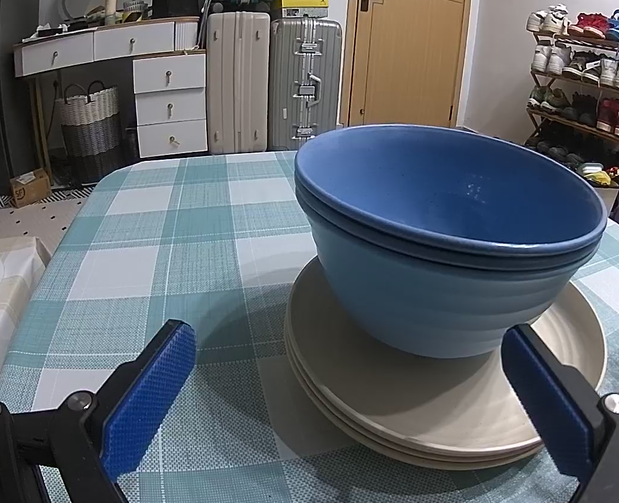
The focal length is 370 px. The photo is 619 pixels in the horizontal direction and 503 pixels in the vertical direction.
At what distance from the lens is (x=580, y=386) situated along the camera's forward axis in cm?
6.5

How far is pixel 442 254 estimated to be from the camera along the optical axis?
12.9 cm

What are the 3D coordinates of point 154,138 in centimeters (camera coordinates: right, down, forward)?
(-88.4, -60.7, 184.4)

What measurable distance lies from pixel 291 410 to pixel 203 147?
6.409 ft

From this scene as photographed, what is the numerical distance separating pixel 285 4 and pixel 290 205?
1884mm

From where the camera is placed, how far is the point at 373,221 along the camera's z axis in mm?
139

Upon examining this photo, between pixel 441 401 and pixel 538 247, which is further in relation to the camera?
pixel 441 401

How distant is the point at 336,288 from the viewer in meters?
0.201

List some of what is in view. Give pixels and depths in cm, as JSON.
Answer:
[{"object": "shoe rack", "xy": [588, 81], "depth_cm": 136.5}]

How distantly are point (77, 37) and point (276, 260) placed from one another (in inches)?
77.70

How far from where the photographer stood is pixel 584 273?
0.333 metres

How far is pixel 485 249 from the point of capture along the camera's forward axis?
0.123 metres

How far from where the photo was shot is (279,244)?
38.4cm

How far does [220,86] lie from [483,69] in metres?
2.337

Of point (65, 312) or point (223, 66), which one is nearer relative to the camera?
point (65, 312)

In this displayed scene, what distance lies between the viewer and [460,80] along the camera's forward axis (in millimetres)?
2787

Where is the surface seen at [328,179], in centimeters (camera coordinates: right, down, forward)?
(1.2, -4.6, 23.0)

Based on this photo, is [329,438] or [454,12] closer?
[329,438]
